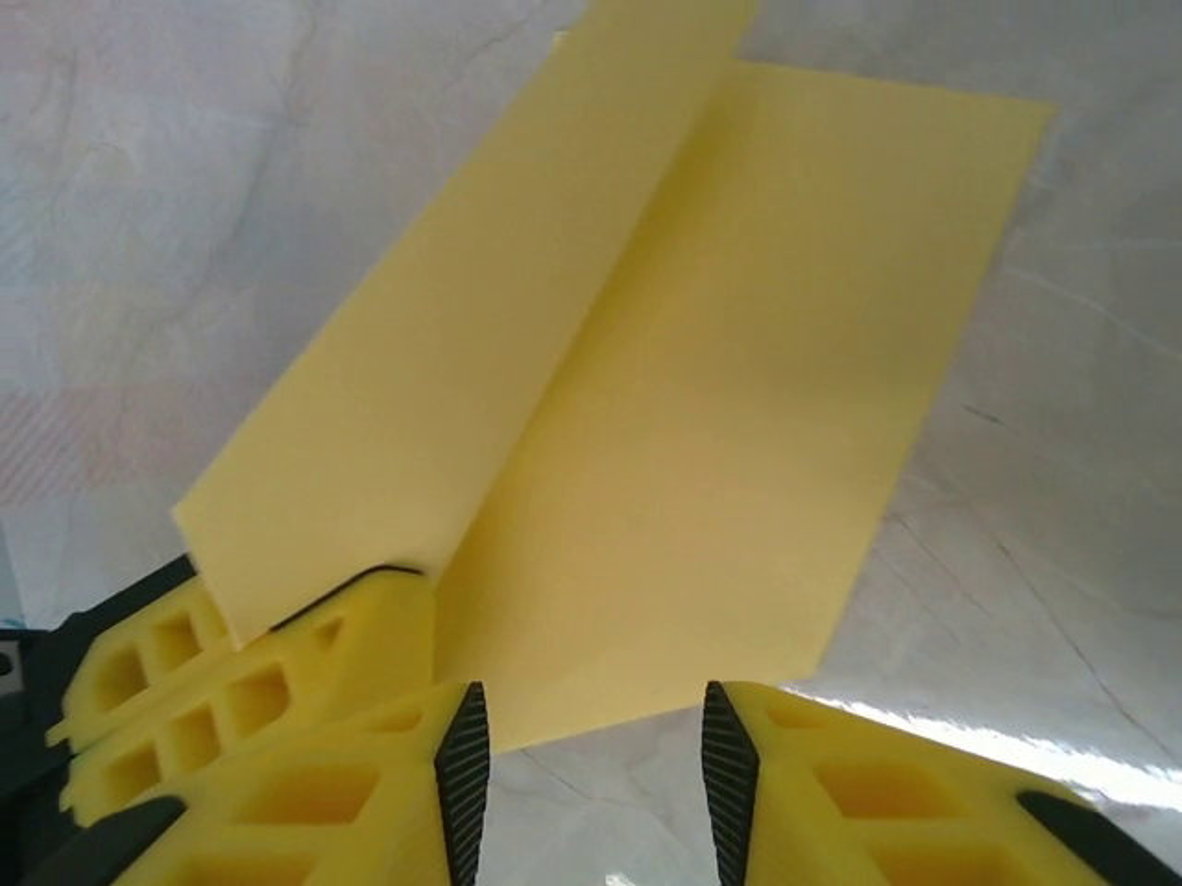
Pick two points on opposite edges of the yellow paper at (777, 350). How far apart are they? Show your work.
Physical span ~ 15.0 cm
Endpoints: (567, 734), (923, 87)
Span in the image = sqrt((923 - 567)**2 + (734 - 87)**2) = 738 px
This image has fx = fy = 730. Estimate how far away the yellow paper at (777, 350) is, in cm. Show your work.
Depth = focal length * physical span / span in the image = 730 * 15.0 / 738 = 14.8 cm
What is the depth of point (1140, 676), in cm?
10.1
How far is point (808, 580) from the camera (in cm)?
13.0
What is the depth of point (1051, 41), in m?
0.094
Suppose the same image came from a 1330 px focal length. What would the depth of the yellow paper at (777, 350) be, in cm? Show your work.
Depth = focal length * physical span / span in the image = 1330 * 15.0 / 738 = 27.0 cm
